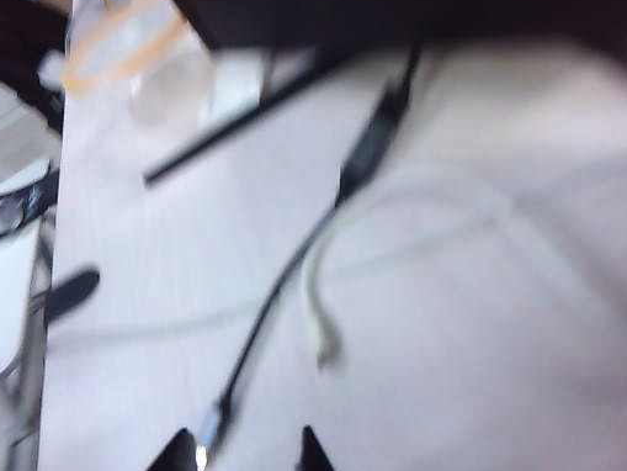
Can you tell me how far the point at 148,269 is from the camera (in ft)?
1.376

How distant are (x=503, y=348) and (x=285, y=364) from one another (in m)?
0.116

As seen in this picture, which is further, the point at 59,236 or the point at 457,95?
the point at 59,236

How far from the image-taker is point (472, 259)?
300 millimetres

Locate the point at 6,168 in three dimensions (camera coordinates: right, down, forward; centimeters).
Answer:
(-148.7, -32.6, 269.1)

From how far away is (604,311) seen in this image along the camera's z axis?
0.254m

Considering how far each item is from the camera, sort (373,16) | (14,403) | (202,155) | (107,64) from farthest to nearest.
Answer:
(14,403), (107,64), (202,155), (373,16)

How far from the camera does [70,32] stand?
2.755 ft

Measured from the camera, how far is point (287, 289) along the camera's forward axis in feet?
1.131

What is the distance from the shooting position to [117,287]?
0.423 meters

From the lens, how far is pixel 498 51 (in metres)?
0.390

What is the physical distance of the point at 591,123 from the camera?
31.7cm

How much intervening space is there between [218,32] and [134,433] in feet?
1.011

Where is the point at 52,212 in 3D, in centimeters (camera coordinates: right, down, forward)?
(-63.2, -5.5, 134.9)

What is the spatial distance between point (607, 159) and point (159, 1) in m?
0.450

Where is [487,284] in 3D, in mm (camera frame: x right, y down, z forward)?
(88, 25, 288)

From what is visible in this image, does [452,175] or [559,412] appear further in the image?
[452,175]

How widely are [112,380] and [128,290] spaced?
0.073 metres

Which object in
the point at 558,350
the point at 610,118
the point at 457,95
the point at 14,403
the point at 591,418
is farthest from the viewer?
the point at 14,403

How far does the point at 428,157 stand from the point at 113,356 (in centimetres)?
24.6

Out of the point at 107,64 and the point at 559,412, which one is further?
the point at 107,64

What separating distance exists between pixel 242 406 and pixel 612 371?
18.2 cm

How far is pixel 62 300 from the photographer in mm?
442
